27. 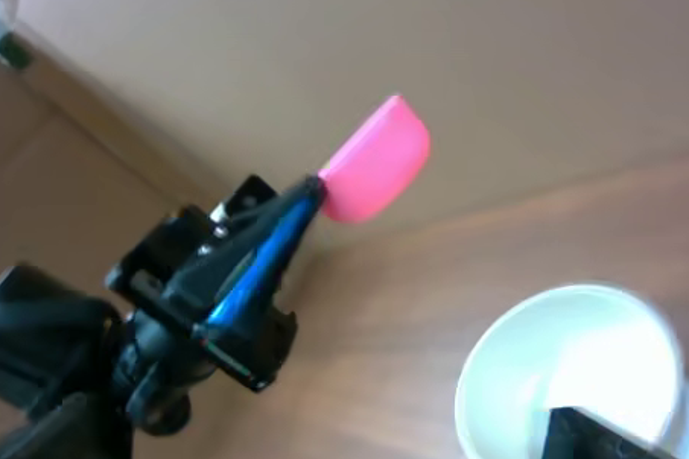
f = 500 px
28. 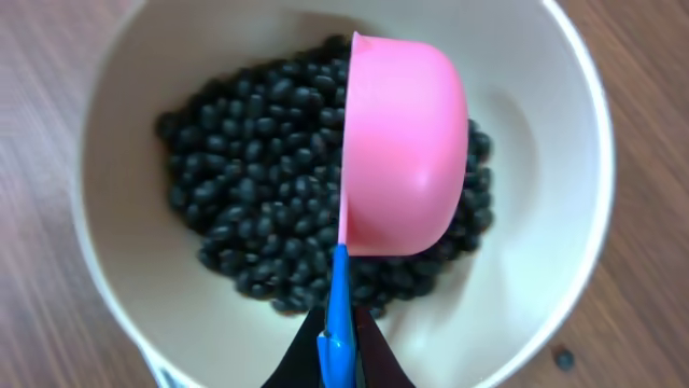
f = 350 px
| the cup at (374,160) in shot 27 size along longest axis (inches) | 2.6 |
